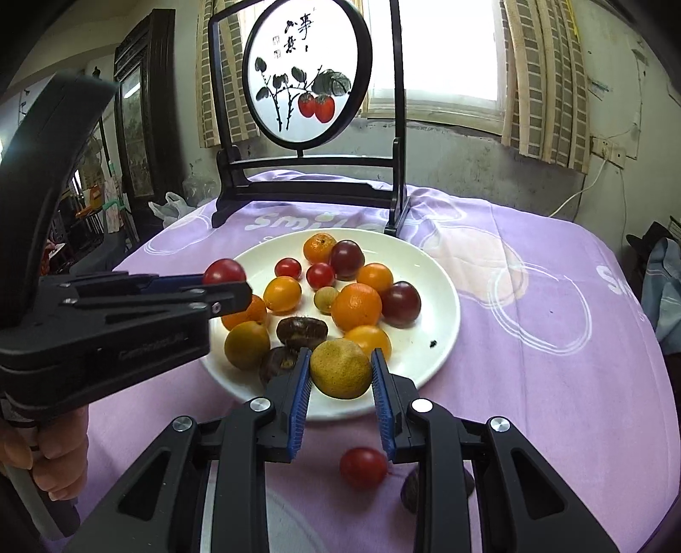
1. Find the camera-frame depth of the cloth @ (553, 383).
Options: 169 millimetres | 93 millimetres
169 millimetres
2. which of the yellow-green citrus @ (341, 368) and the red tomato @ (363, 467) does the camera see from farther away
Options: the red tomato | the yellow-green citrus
the red tomato
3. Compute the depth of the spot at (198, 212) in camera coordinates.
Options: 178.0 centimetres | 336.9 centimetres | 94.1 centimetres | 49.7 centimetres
49.7 centimetres
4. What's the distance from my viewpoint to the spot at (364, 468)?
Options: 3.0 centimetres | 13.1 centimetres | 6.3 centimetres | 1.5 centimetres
13.1 centimetres
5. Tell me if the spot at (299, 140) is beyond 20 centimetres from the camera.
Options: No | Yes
Yes
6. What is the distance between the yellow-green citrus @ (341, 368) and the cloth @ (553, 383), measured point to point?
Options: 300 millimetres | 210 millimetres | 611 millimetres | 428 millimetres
210 millimetres
